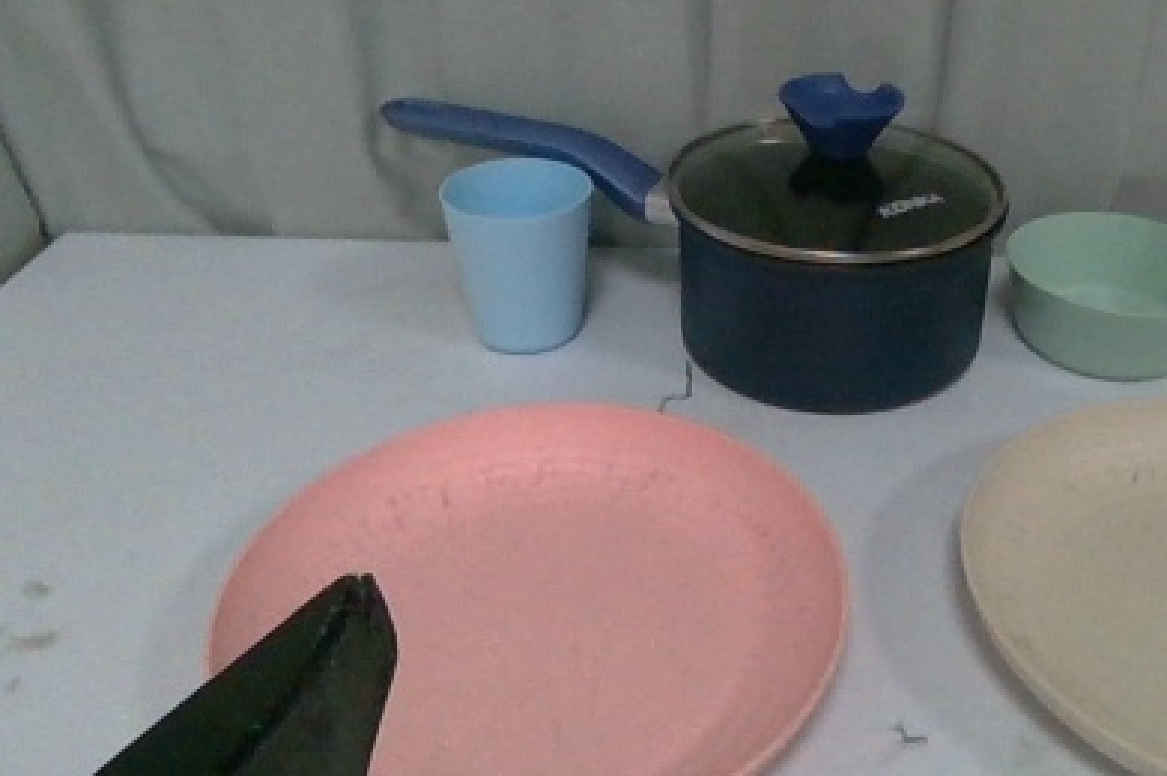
Which way does the pot at (855, 186) need to move, left or right, to be horizontally centred in the photo? Return JSON. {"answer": "left"}
If someone slid the blue cup over to the pink plate at (610, 580), would it travel up or down in the frame? Return JSON. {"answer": "down"}
To bring the pot at (855, 186) to the pink plate at (610, 580), should the robot move it toward the left or the right side of the image? Return JSON. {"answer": "left"}
For reaching the pink plate at (610, 580), does the pot at (855, 186) go up or down in the picture? Return JSON. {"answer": "down"}
If the robot picked up the blue cup, would it need to carry it left or right to reach the pot at (855, 186)? Return JSON. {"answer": "right"}
So the gripper opens to 5 centimeters. Is the blue cup too wide for it? Return JSON. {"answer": true}
